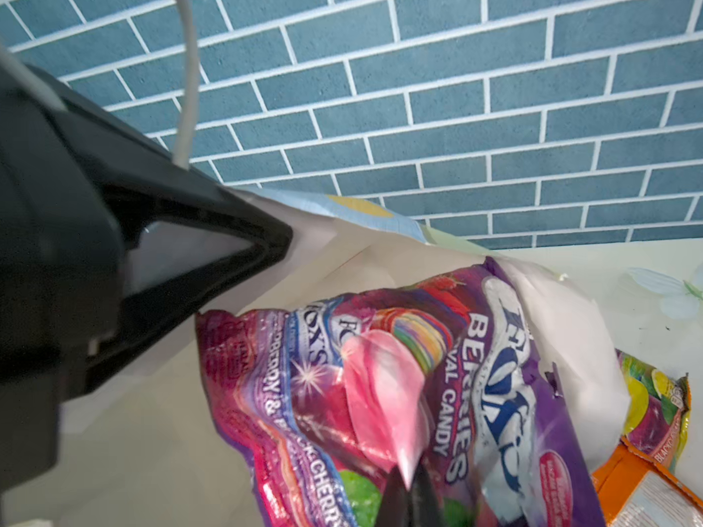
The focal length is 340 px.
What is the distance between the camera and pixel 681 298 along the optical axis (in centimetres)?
32.5

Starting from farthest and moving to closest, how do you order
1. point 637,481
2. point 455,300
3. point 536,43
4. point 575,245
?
point 575,245
point 536,43
point 637,481
point 455,300

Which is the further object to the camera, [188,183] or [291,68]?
[291,68]

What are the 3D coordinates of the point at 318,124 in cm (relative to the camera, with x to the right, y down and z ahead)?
(-3.9, -16.8, 46.9)

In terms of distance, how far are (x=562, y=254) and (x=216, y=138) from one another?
51.2 cm

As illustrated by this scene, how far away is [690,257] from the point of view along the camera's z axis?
358 mm

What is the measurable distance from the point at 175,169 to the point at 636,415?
1.082 feet

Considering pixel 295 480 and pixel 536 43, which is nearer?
pixel 295 480

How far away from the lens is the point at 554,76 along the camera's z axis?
13.65 inches

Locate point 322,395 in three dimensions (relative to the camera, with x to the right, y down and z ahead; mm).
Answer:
(-7, 34, 93)

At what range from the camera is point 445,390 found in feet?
0.307

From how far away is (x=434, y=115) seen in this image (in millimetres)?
412

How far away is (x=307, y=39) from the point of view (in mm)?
410

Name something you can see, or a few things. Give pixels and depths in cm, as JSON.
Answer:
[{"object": "pink packet", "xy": [384, 392], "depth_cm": 8.6}]

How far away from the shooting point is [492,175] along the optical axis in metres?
0.433

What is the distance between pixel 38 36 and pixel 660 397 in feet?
2.588

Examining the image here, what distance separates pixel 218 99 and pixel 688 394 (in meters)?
0.601

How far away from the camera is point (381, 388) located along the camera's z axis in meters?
0.086
